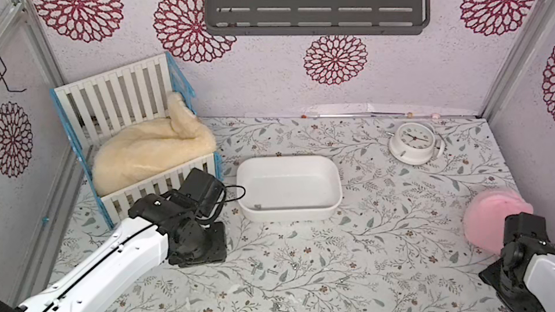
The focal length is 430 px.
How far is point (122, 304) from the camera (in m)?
0.898
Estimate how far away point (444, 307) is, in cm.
89.7
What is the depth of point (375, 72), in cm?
118.6
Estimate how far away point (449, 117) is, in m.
1.249
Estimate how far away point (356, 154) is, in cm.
116.2
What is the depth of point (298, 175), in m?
1.113
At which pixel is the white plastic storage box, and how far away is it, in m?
(317, 182), 1.079 m
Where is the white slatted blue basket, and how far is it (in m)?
(90, 110), 1.075 m
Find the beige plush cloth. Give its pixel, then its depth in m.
(132, 153), 1.035 m
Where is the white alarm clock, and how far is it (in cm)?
(413, 142), 113.3 cm
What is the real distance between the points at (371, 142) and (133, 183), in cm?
63.5
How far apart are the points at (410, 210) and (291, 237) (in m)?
0.302
